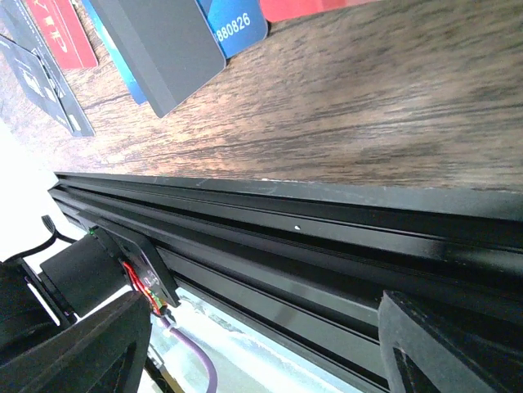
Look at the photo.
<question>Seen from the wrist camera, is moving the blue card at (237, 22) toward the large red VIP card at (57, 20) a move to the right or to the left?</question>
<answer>Left.</answer>
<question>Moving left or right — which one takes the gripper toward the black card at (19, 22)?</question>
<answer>Left.</answer>
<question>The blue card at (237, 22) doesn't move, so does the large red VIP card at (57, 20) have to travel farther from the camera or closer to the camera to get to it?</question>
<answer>Closer.</answer>
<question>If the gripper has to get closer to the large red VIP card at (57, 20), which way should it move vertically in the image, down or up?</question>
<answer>Up.</answer>
